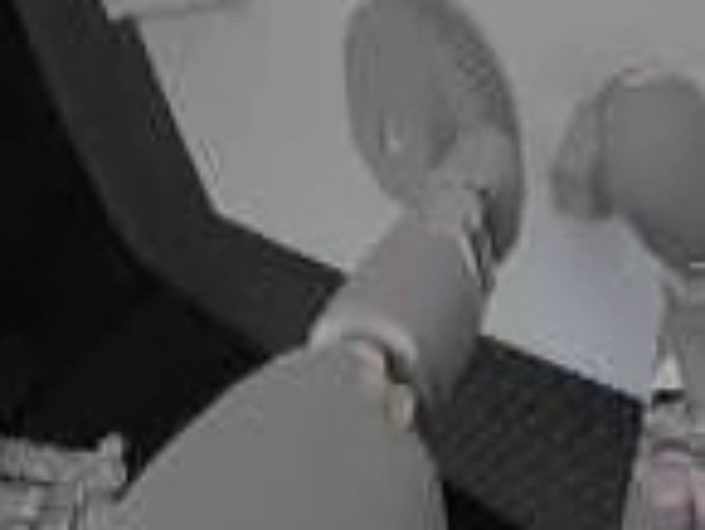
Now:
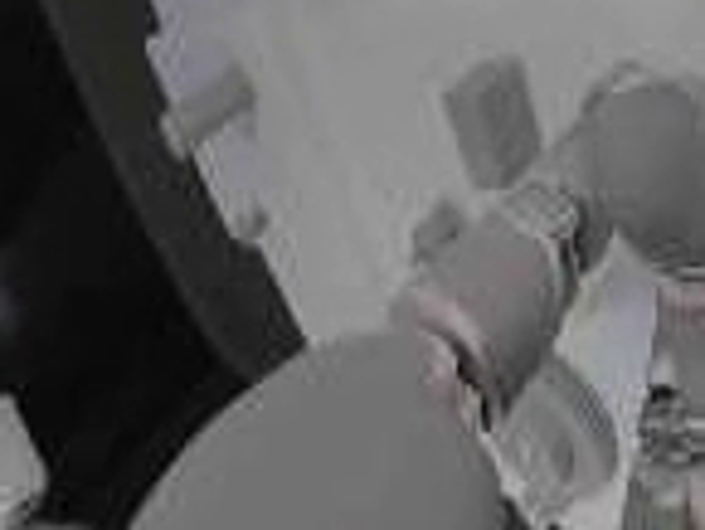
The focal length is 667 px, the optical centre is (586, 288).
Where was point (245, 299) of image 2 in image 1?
[139, 141]
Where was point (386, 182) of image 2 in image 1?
out of view
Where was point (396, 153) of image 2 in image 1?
out of view
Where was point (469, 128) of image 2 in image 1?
out of view
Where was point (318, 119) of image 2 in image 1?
out of view
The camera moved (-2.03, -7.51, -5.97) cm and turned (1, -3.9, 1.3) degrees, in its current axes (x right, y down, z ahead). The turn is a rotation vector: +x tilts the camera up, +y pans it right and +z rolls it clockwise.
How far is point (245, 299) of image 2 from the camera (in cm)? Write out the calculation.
Same point in image 1: (139, 141)
Lens distortion: too large to triangulate
Depth by eye ≈ 48.3 cm
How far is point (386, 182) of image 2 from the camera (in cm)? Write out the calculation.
Same point in image 1: out of view, so can't triangulate
Depth by eye ≈ 23.2 cm
